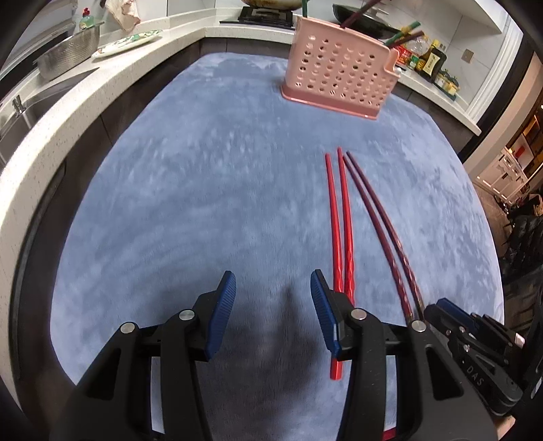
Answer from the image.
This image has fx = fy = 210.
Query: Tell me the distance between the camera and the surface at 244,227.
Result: About 18.1cm.
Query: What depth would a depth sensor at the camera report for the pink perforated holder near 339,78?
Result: Roughly 25.9cm from the viewpoint.
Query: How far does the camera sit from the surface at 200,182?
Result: The surface at 200,182 sits about 19.6cm away.
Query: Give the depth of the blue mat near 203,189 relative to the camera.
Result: Estimated at 19.3cm.
